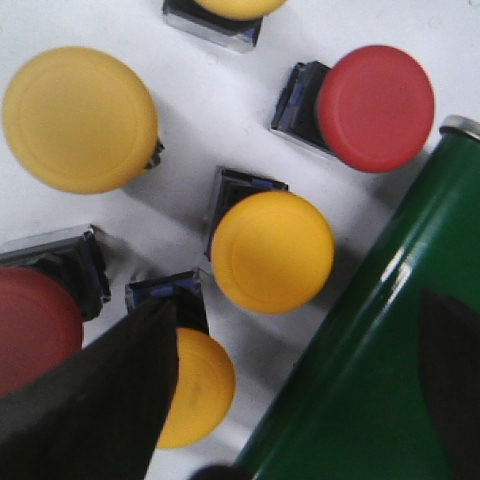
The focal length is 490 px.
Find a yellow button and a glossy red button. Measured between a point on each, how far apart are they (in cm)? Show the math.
Yellow button: at (81, 119), depth ≈ 12.9 cm
Glossy red button: at (377, 95), depth ≈ 14.9 cm
Gap in the image plane ≈ 8.2 cm
Depth gap = 14.9 − 12.9 = 2.0 cm
Total distance = √(gap in the image plane² + depth gap²) = √(8.2² + 2.0²) = 8.4 cm
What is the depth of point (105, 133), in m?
0.132
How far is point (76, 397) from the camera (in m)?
0.072
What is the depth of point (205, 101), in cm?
20.9
